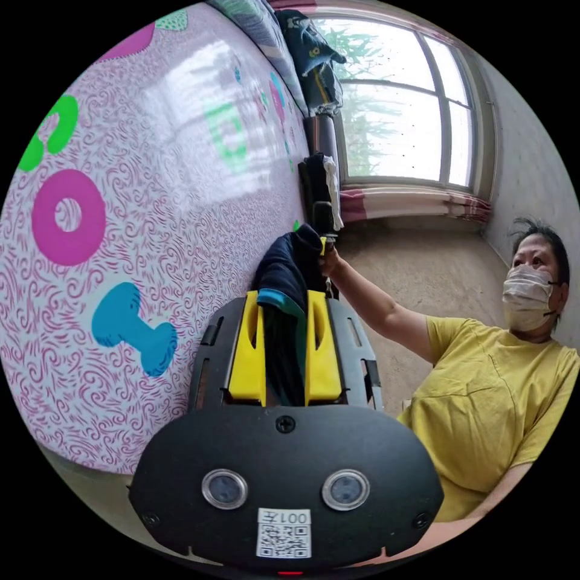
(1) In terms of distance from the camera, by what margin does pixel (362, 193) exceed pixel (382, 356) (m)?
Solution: Around 0.57 m.
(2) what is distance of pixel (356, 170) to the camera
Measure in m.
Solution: Around 1.92 m.
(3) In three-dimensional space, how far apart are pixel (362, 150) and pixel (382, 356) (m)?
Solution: Around 2.50 m.
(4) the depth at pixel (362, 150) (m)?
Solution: Around 1.70 m.
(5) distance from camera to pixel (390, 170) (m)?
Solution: Around 1.81 m.
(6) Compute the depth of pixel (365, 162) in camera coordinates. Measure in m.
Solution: Around 1.81 m.
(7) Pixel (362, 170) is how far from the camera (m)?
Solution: Around 1.90 m.
